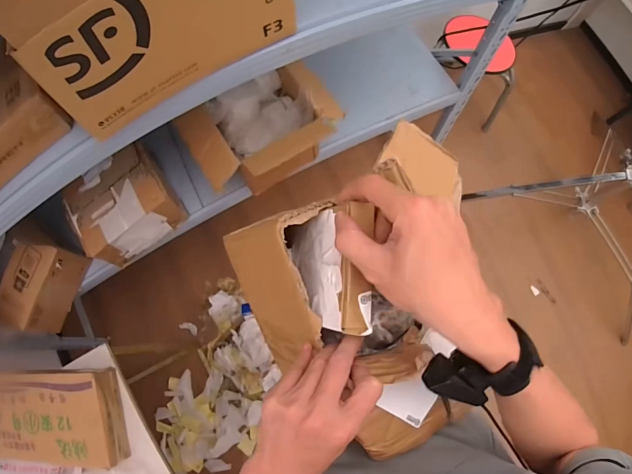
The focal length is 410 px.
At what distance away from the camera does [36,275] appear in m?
0.702

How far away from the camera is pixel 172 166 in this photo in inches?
36.04

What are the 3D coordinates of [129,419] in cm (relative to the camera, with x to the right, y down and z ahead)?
(-40.3, 37.1, 73.2)

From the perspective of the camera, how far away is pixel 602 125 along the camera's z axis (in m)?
1.581

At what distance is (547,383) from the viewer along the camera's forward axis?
29.2 centimetres

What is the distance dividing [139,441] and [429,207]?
768 mm

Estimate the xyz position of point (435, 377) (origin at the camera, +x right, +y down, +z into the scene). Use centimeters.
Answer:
(9.9, 11.7, 31.5)

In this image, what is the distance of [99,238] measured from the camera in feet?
2.380

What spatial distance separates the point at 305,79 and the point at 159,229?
42.8 centimetres

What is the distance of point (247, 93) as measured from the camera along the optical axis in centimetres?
79.8

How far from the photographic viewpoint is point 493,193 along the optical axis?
5.203 feet

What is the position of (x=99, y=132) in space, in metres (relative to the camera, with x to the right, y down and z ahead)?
(-0.274, -0.135, 0.450)

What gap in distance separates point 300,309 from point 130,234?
21.08 inches

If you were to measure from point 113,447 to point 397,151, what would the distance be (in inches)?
28.60

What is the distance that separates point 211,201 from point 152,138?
23.2 cm

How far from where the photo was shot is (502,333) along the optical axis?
0.279m

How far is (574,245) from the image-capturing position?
4.795ft
